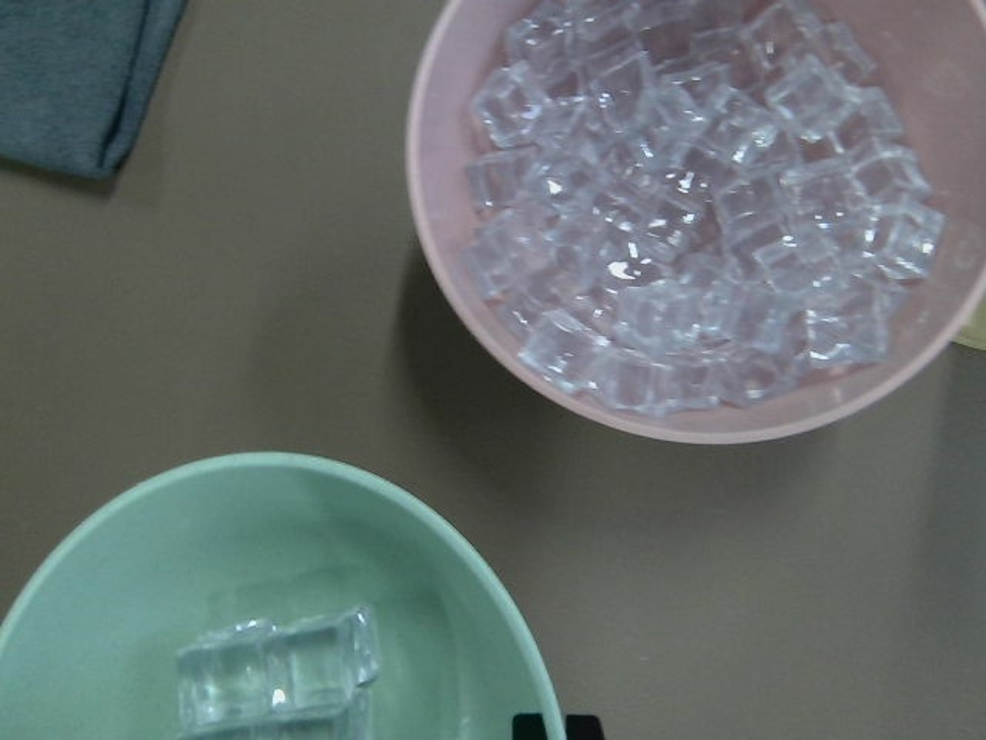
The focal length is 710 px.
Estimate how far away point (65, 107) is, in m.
0.34
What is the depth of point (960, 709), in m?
0.31
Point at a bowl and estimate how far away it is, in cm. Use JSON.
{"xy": [224, 540], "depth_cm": 19.5}
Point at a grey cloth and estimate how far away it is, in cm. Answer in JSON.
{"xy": [80, 60], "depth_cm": 34.5}
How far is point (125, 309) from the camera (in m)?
0.34
